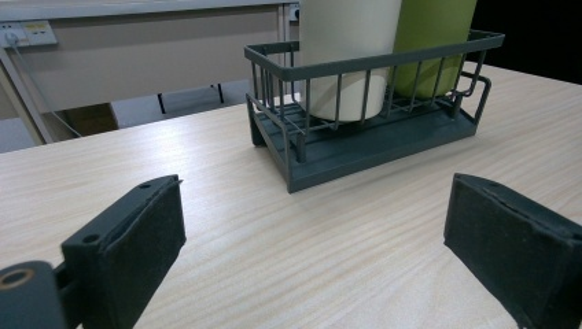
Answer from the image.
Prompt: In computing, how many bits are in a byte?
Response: Eight bits

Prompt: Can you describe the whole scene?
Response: A dark wire-sided rack with a tray base stands on a pale wood-grain table and holds two containers, one cream and one green. Two black gripper fingers reach in from the left and right edges. Behind the table there is another desk with a power socket and a plug on the left.

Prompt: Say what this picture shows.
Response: A dark rack holding a cream container and a green one sits on a light wooden table, with two black gripper fingers in the foreground.

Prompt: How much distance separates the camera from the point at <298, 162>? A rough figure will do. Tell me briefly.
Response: About 262 mm.

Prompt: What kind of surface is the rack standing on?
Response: It is standing on a table with a light wood-grain top.

